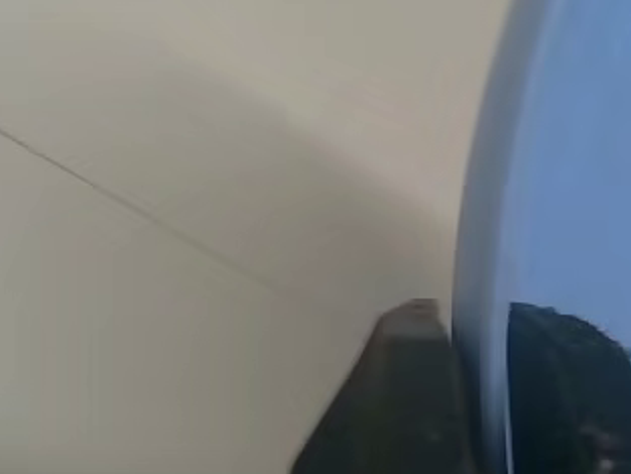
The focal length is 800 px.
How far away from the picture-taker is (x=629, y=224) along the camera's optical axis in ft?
0.38

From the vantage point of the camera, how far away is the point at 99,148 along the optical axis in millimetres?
273

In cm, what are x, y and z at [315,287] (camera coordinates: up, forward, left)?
(-1.8, 29.0, 0.0)

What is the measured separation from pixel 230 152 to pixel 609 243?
0.21 m

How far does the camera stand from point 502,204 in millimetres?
80

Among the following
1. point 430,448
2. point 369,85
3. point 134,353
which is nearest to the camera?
point 430,448

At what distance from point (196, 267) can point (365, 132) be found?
0.372ft

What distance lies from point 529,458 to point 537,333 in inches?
0.49

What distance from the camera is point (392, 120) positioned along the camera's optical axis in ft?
1.18

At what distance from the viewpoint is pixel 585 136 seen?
109mm

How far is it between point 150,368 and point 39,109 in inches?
3.64

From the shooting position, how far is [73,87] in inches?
11.01

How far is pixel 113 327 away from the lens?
24.1 centimetres

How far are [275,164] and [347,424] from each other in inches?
9.68

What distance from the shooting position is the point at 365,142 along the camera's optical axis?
0.34 m

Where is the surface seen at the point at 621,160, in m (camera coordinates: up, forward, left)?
(0.011, 0.113, -0.045)

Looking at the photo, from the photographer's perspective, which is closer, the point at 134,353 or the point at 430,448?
the point at 430,448

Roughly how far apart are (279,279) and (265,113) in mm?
74

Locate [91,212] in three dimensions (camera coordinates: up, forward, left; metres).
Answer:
(0.007, 0.259, 0.069)

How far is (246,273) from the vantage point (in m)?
0.28

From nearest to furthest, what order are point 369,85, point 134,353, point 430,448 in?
point 430,448 < point 134,353 < point 369,85

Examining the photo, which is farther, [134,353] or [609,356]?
[134,353]
